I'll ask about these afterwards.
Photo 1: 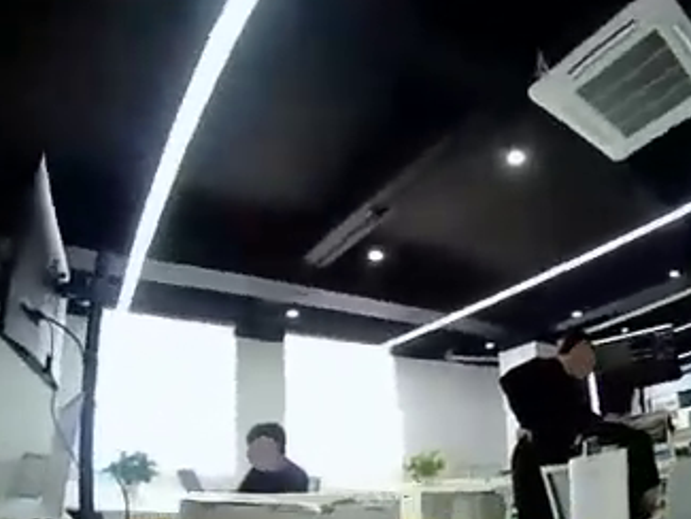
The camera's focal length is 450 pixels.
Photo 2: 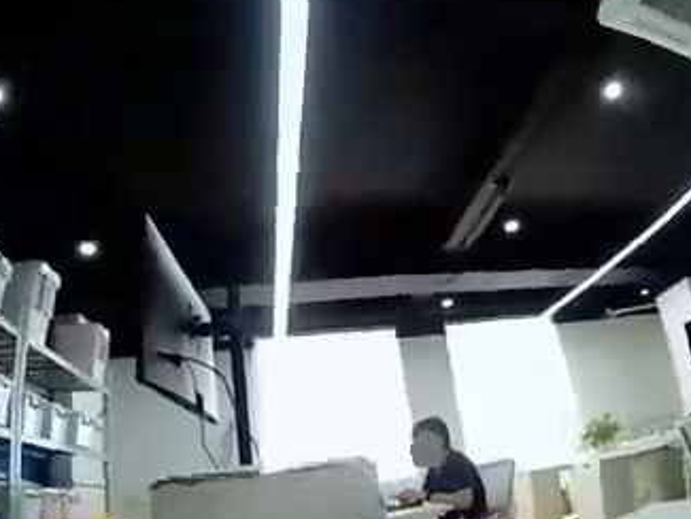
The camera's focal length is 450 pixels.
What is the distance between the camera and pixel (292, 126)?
about 7.0 feet
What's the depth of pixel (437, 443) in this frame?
about 8.0 feet
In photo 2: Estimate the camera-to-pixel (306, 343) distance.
about 15.5 feet
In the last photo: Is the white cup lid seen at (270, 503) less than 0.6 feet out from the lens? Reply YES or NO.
YES
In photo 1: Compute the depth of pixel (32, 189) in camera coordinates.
about 2.2 feet
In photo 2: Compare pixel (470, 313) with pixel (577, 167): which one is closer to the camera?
pixel (577, 167)
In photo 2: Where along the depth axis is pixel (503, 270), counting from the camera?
about 15.2 feet
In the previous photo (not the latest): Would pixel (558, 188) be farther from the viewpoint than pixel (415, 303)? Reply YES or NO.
NO
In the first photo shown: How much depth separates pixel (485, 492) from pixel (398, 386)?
about 7.3 feet
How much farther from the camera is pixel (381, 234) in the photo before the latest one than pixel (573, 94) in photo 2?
4.1 feet
